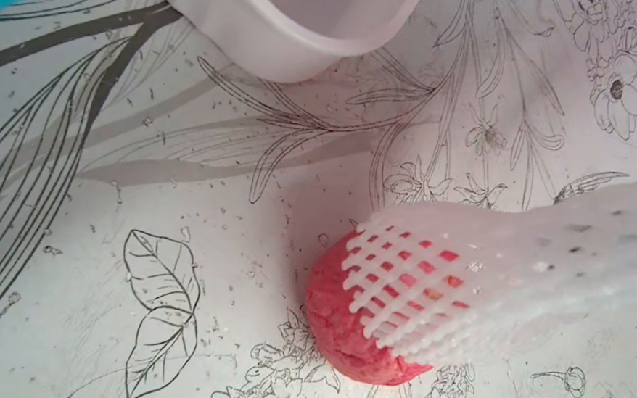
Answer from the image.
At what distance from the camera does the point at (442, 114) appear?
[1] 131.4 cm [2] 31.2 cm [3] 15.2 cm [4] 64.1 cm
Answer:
[2]
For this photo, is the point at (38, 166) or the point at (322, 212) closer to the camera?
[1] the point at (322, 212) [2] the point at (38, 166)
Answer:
[2]
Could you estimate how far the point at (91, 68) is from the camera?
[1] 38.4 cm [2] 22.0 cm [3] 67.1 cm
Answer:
[2]
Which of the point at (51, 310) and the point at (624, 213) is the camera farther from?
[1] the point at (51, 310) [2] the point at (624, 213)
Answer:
[1]
